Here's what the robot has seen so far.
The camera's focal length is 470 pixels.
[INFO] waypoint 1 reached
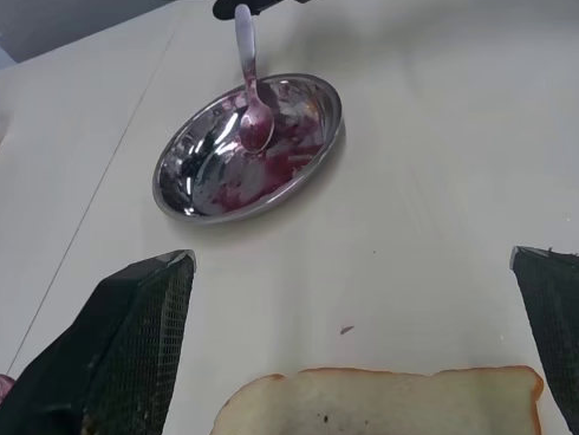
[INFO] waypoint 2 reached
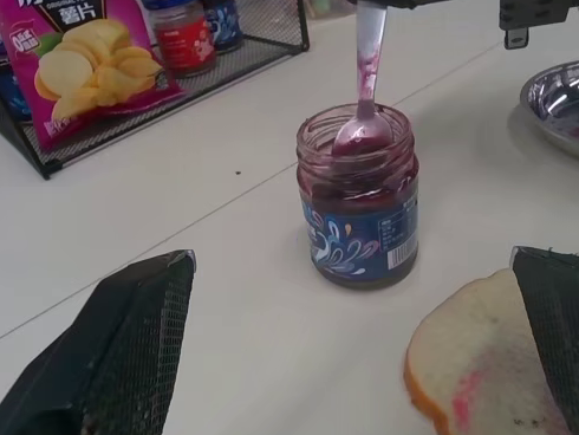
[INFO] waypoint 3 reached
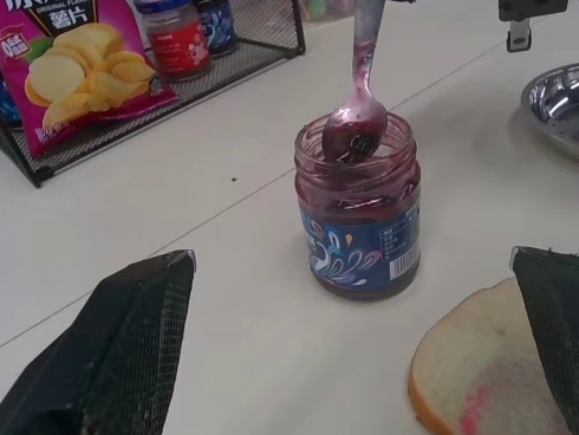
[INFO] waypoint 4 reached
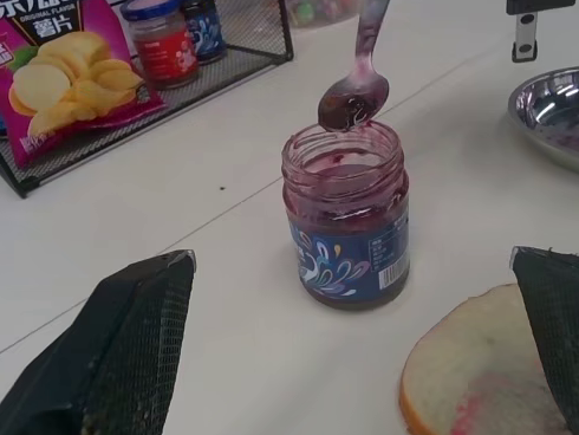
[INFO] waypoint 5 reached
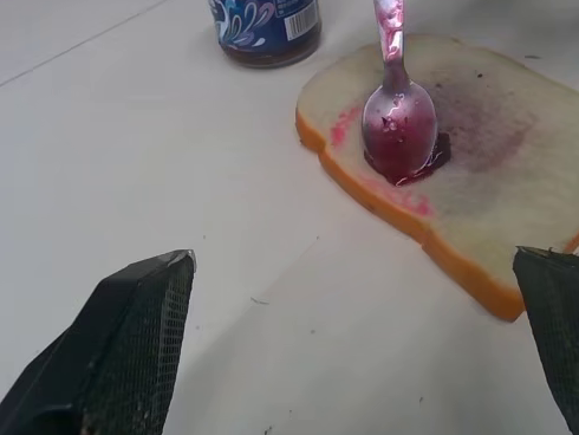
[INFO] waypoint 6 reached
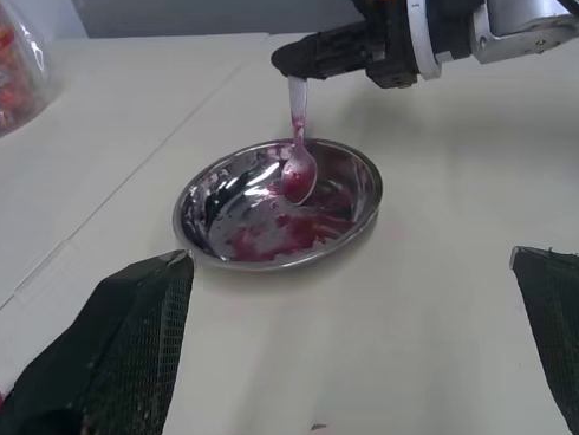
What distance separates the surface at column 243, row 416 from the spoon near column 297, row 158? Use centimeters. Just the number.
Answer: 19.2
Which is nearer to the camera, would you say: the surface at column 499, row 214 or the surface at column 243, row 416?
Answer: surface at column 243, row 416
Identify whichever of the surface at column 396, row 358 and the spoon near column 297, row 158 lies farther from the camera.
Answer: spoon near column 297, row 158
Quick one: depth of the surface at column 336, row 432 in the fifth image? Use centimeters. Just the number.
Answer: 13.6
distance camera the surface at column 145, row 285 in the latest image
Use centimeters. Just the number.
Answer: 7.9
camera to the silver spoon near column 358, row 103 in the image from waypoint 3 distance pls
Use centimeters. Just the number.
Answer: 20.8
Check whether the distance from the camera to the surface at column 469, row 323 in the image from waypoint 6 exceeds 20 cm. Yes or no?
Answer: Yes.
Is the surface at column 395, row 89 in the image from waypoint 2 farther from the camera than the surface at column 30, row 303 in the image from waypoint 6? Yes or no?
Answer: Yes.
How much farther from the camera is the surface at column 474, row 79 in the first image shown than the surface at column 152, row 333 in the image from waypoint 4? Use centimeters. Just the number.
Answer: 22.2
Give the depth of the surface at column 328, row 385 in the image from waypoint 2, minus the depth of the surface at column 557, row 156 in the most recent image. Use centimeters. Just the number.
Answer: -12.4
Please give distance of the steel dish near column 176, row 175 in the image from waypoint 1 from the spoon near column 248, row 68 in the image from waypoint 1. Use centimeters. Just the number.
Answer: 9.3
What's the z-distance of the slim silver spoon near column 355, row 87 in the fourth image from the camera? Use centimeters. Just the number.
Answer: 20.9
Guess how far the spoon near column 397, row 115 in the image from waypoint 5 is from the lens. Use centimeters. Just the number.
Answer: 17.1
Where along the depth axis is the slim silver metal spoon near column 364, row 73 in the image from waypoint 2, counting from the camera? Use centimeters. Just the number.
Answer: 22.0
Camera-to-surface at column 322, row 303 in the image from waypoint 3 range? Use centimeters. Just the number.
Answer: 24.5
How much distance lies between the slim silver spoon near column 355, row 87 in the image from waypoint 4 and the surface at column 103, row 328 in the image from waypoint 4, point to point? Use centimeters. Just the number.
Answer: 16.9
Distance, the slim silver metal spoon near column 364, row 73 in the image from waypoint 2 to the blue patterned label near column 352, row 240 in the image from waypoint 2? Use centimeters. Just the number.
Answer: 7.8
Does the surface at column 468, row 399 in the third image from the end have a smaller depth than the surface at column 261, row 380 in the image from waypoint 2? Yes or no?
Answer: Yes.
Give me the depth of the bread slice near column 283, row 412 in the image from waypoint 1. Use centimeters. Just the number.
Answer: 20.0
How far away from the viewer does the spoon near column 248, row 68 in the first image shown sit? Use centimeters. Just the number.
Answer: 34.4
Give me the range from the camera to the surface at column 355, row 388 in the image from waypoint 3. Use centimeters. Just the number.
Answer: 20.4
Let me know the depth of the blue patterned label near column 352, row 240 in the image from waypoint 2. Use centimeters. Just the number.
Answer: 22.2
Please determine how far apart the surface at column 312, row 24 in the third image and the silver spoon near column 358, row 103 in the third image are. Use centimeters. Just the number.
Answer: 44.7
